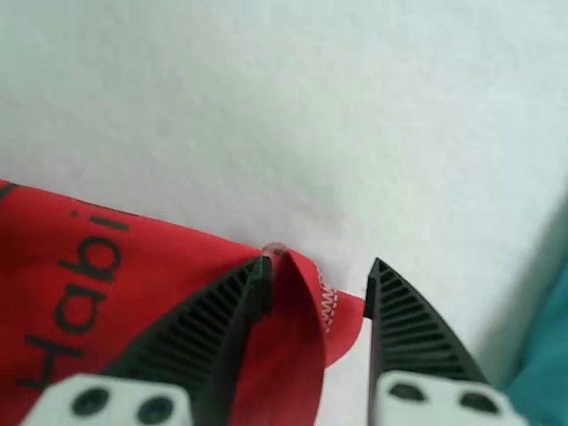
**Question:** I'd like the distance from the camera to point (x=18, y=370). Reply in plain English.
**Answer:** Roughly 13.0cm from the viewpoint.

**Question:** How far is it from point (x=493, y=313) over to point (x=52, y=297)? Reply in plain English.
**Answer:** Best guess: 15.3cm.

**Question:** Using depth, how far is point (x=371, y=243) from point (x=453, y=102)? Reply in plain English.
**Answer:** My estimate is 5.7cm.

